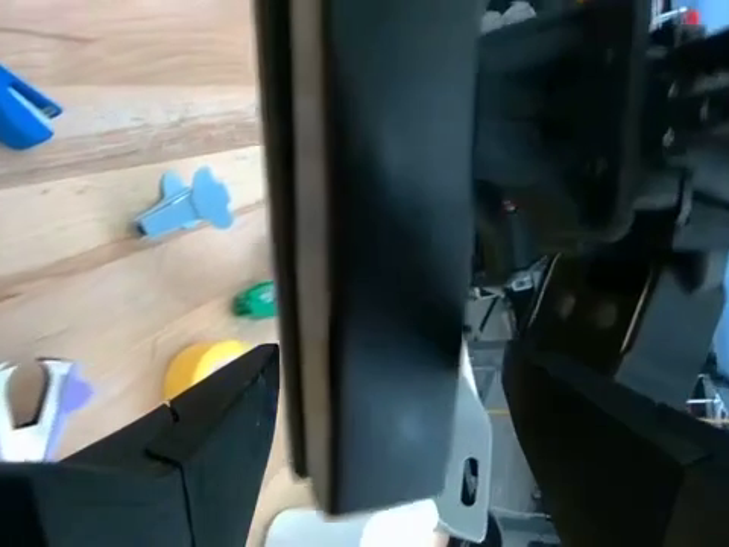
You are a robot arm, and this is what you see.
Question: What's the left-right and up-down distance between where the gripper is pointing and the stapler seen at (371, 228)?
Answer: left: 0.5 cm, up: 3.1 cm

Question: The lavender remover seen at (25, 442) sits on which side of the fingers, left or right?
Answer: left

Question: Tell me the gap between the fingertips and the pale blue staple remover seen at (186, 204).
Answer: approximately 20.2 cm

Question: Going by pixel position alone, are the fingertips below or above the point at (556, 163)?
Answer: below

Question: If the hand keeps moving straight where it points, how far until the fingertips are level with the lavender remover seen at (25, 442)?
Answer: approximately 7.1 cm

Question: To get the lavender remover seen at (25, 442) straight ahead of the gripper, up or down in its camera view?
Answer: down

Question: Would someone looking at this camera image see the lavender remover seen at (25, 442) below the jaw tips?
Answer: yes

